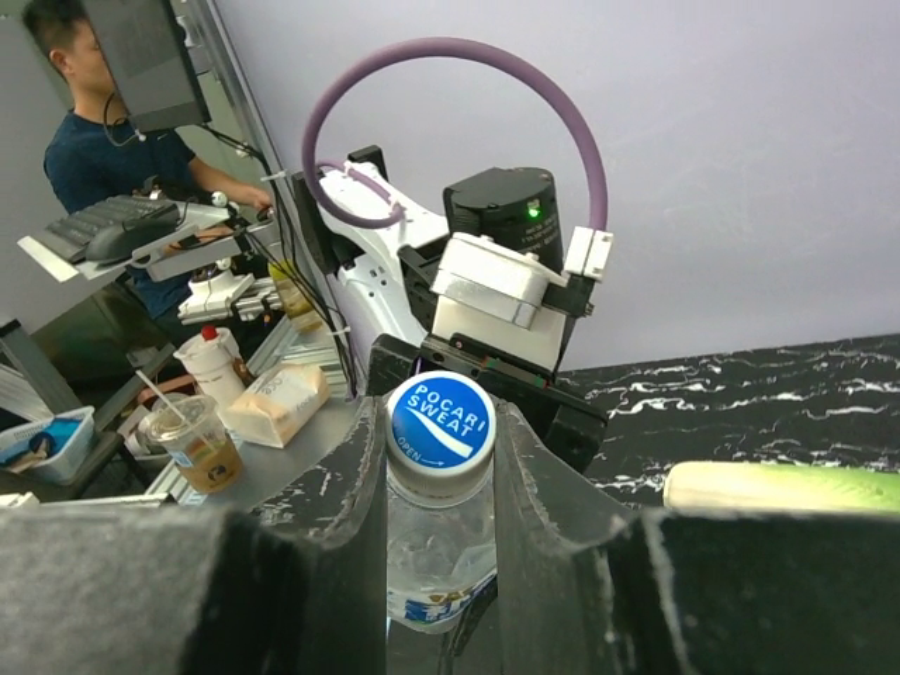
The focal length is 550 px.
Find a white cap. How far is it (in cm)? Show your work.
Pixel: (442, 415)
Edges: (441, 371), (441, 505)
Span in the image = 505 − 371 = 134 px
Real span ≈ 3.4 cm
Distance = focal length × real span ÷ span in the image = 550 × 3.4 ÷ 134 = 14.0 cm
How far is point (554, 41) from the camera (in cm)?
66.9
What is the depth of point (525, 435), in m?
0.11
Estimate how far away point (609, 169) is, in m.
0.73
